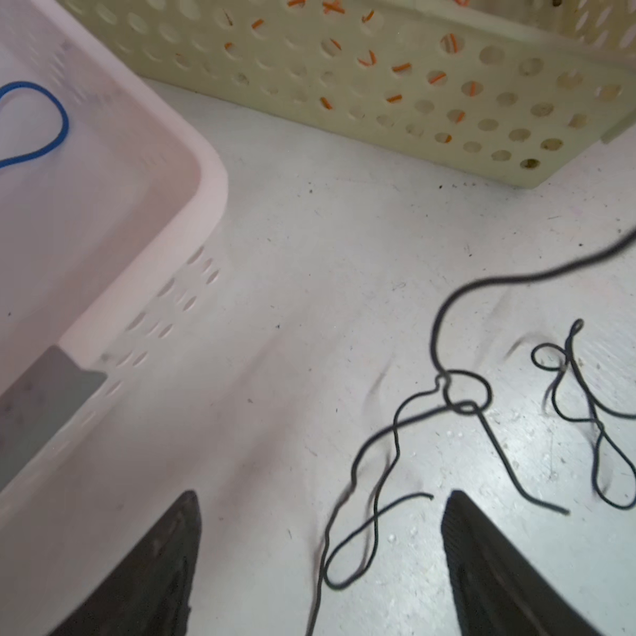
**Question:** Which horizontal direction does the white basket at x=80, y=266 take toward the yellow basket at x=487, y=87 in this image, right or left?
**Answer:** right

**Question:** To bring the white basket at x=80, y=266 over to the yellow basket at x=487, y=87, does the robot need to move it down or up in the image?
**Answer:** up

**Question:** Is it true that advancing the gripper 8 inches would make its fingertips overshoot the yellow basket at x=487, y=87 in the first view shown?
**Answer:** yes

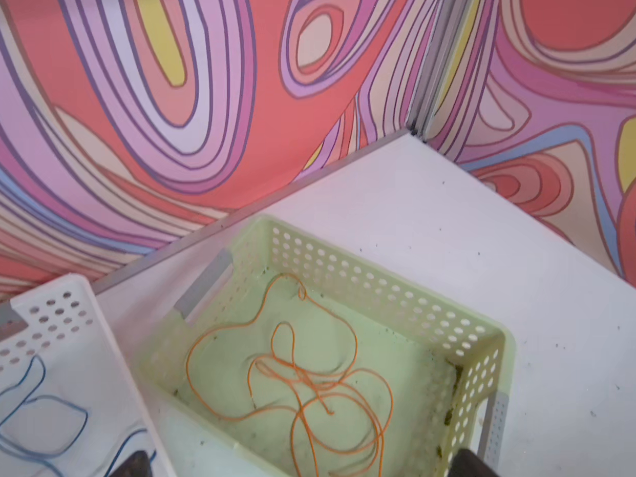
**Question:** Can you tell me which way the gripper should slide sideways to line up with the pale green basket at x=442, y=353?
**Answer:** right

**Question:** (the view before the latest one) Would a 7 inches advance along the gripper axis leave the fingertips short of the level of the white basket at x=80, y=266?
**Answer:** no

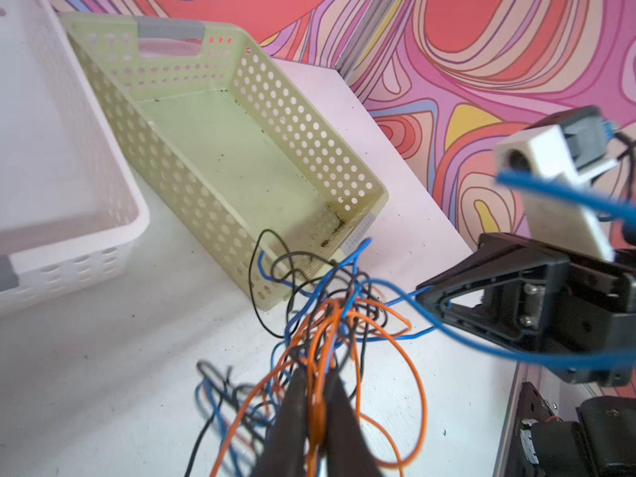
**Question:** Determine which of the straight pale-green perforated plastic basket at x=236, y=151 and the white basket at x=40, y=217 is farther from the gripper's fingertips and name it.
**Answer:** the straight pale-green perforated plastic basket

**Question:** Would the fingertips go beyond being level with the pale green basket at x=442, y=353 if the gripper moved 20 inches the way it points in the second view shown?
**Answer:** yes

